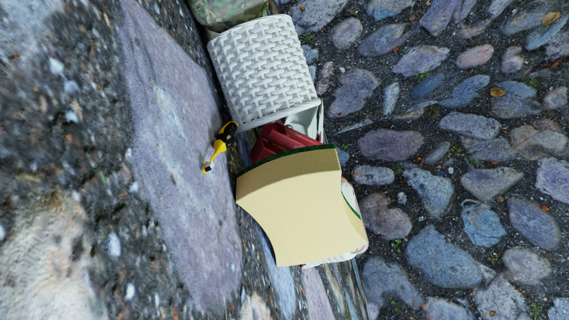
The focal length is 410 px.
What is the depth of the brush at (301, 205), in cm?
80.0
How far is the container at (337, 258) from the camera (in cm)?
110.4
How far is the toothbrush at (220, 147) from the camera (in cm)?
70.0
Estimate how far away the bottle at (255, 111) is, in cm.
103.4
